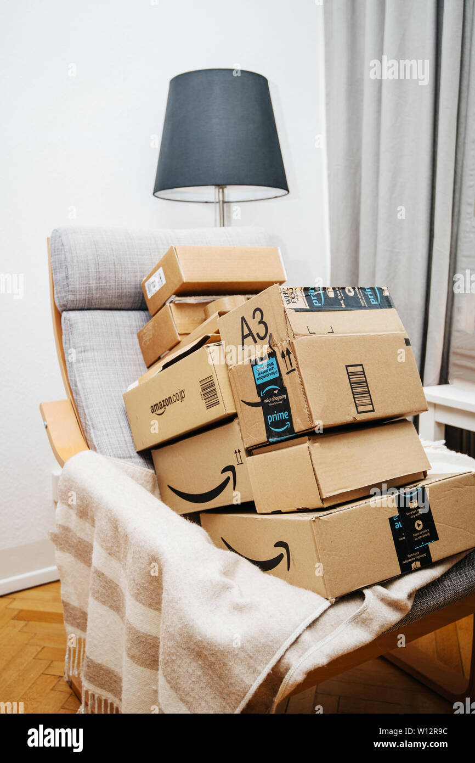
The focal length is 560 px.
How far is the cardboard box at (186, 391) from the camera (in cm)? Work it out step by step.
Edges: (127, 418), (229, 377)
Actual size ≈ 18.5 cm
Size in the image = √((229 − 127)² + (418 − 377)²) = 110 px
Depth = focal length × actual size / size in the image = 560 × 18.5 / 110 = 94.2 cm
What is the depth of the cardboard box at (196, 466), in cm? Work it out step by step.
Edges: (156, 475), (246, 454)
Actual size ≈ 15.6 cm
Size in the image = √((246 − 156)² + (475 − 454)²) = 92 px
Depth = focal length × actual size / size in the image = 560 × 15.6 / 92 = 95.0 cm
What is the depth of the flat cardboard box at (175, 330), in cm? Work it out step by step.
Edges: (142, 354), (207, 298)
Actual size ≈ 17.1 cm
Size in the image = √((207 − 142)² + (354 − 298)²) = 86 px
Depth = focal length × actual size / size in the image = 560 × 17.1 / 86 = 111.3 cm
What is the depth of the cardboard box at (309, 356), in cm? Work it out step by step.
Edges: (228, 374), (408, 336)
Actual size ≈ 26.2 cm
Size in the image = √((408 − 228)² + (374 − 336)²) = 184 px
Depth = focal length × actual size / size in the image = 560 × 26.2 / 184 = 79.7 cm
